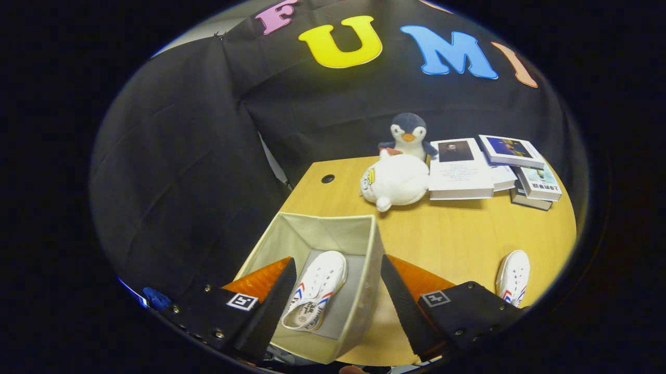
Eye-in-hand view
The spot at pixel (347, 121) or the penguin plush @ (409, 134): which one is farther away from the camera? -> spot at pixel (347, 121)
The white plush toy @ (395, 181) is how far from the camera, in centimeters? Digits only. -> 39.3
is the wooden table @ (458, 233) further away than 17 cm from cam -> Yes.
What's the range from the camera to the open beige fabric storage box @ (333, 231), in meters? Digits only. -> 0.297
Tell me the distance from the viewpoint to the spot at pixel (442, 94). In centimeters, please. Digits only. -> 44.6
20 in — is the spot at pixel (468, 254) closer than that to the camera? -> Yes.
